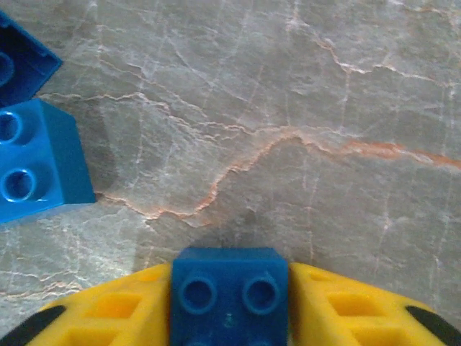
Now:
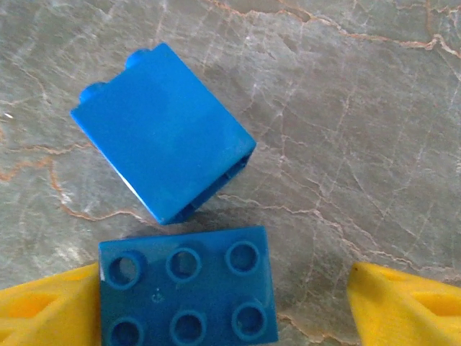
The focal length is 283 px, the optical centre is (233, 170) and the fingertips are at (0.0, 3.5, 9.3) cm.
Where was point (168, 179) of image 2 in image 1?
out of view
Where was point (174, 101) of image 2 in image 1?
out of view
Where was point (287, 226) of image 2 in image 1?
[112, 113]
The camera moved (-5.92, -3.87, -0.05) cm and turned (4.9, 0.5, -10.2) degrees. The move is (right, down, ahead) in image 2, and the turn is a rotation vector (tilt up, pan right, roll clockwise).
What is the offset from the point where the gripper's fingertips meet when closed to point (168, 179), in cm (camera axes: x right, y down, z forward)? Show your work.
Same point in image 1: out of view, so can't triangulate
Estimated depth ≈ 7.4 cm
Right of the camera = (x - centre x) * depth / focal length = (168 - 233) * 7.4 / 283 = -1.7 cm
Down from the camera = (y - centre y) * depth / focal length = (179 - 170) * 7.4 / 283 = 0.2 cm
Offset = (right, down, depth) - fingertips = (-1.7, 0.2, 7.4) - (0.0, 3.5, 9.3) = (-1.7, -3.3, -1.9) cm
Between the fingers? no
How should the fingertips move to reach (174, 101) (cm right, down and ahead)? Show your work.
Same point in image 1: out of view, so can't triangulate
Estimated depth ≈ 7.8 cm
Right of the camera = (x - centre x) * depth / focal length = (174 - 233) * 7.8 / 283 = -1.6 cm
Down from the camera = (y - centre y) * depth / focal length = (101 - 170) * 7.8 / 283 = -1.9 cm
Offset = (right, down, depth) - fingertips = (-1.6, -1.9, 7.8) - (0.0, 3.5, 9.3) = (-1.6, -5.4, -1.5) cm
Between the fingers? no
